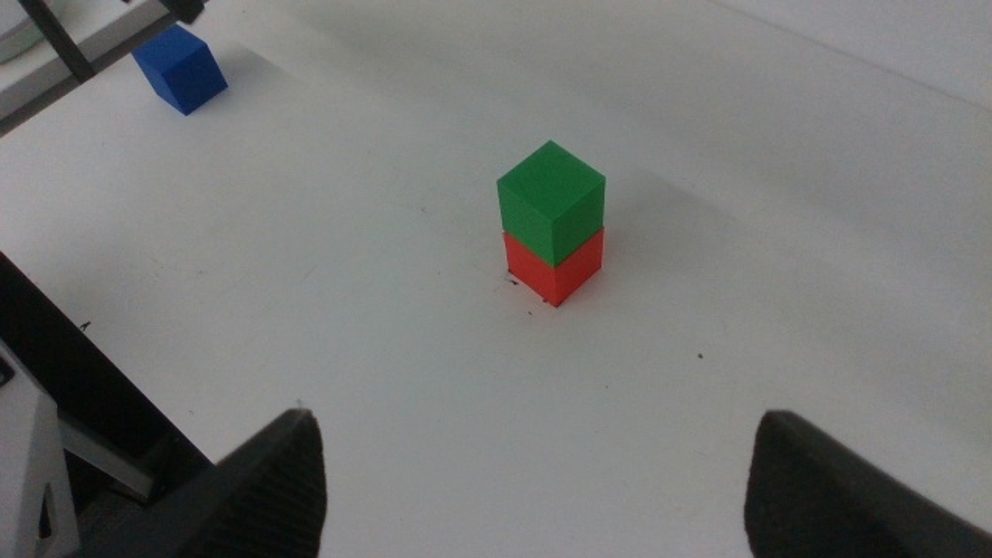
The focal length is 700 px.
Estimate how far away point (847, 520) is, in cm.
8.9
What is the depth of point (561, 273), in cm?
47.7
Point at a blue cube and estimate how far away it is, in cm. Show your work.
Location: (177, 62)
Edges: (154, 86), (209, 51)
Size in the image = √((209 - 154)² + (86 - 51)²) = 65 px
True size ≈ 5.9 cm
Distance = focal length × true size / size in the image = 700 × 5.9 / 65 = 63.5 cm
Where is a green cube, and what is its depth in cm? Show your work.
Location: (552, 188)
Edges: (512, 235), (591, 169)
Size in the image = √((591 - 512)² + (235 - 169)²) = 103 px
True size ≈ 6.8 cm
Distance = focal length × true size / size in the image = 700 × 6.8 / 103 = 46.2 cm
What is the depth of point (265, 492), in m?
0.092
